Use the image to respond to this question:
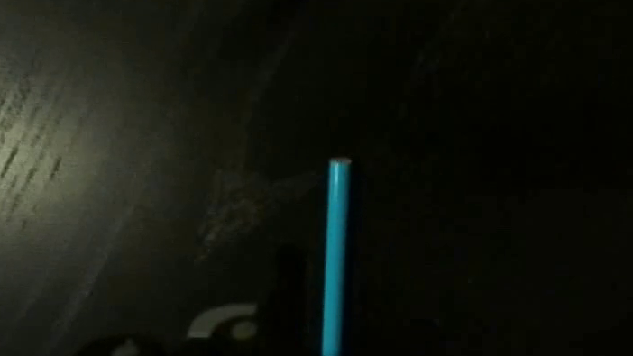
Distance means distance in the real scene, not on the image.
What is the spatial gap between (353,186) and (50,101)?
0.108m

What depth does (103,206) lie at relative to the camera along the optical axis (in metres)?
0.242

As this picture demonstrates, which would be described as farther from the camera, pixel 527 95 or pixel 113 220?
pixel 113 220

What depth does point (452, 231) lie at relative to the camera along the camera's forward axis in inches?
9.22

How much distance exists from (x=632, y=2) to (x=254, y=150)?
0.442ft

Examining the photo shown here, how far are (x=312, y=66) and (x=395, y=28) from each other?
0.030 m

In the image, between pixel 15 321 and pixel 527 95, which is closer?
pixel 527 95

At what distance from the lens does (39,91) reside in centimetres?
23.4

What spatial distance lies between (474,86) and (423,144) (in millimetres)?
26

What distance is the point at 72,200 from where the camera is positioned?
0.242 metres

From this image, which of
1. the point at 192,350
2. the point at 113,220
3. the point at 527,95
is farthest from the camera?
the point at 113,220

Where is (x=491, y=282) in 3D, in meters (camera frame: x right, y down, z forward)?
(0.064, 0.038, 0.238)

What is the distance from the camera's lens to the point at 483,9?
0.216 metres

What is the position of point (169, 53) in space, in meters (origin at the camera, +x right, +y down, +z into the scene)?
(-0.049, -0.042, 0.227)

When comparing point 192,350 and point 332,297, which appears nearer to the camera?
point 192,350

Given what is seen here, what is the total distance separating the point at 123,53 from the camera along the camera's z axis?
22.8cm

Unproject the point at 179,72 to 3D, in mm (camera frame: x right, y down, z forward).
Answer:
(-46, -36, 228)

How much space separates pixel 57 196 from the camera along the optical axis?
24.2 centimetres

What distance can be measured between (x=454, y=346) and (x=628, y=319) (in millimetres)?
65

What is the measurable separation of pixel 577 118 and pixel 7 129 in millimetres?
197

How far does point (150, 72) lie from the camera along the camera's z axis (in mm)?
229

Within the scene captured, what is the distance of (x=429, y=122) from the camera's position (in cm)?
22.6

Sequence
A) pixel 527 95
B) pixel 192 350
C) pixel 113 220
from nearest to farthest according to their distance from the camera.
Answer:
pixel 192 350 < pixel 527 95 < pixel 113 220
